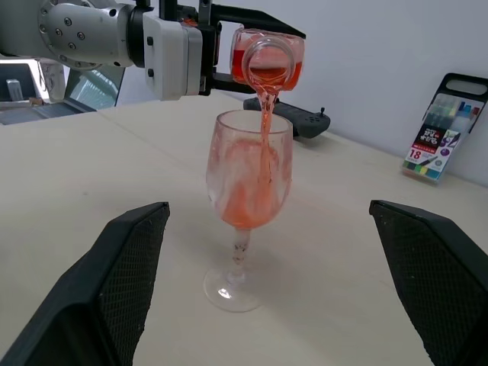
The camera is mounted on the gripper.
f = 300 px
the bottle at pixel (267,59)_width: 5.4 centimetres
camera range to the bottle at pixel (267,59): 21.8 centimetres
